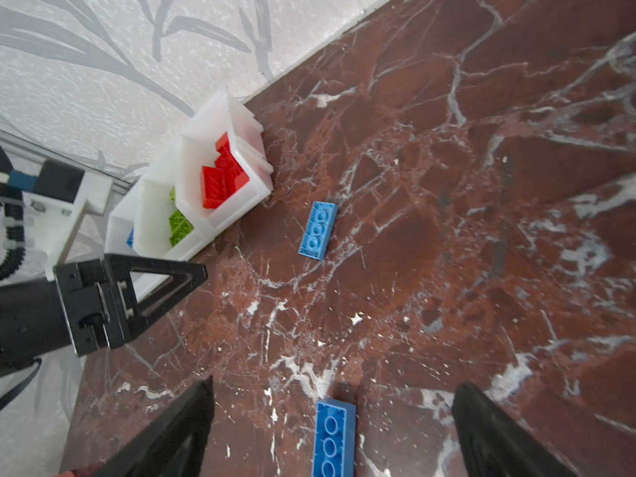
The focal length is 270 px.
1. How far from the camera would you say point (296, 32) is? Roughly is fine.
45 cm or so.
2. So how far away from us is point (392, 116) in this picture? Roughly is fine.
32 cm.
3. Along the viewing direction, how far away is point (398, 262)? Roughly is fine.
The depth is 26 cm.
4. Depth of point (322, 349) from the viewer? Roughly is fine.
Estimated at 29 cm.
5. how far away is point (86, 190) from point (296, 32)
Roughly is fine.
roughly 39 cm
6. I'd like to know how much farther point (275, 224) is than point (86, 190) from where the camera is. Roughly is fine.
Just about 15 cm.
